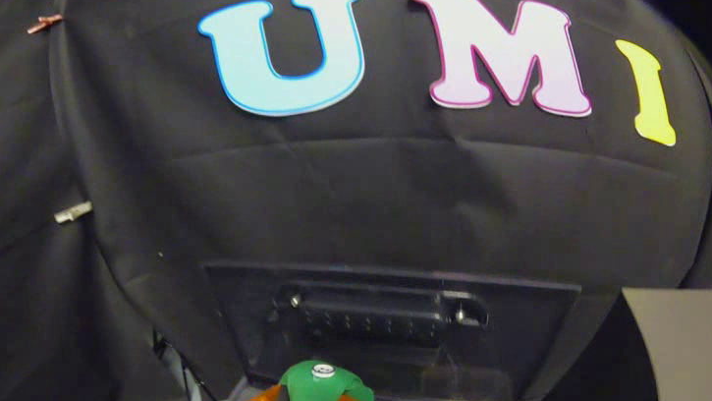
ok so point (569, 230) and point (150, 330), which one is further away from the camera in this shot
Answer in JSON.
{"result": "point (150, 330)"}
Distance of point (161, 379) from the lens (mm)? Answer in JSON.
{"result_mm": 867}
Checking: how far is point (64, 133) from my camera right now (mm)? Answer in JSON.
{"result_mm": 587}
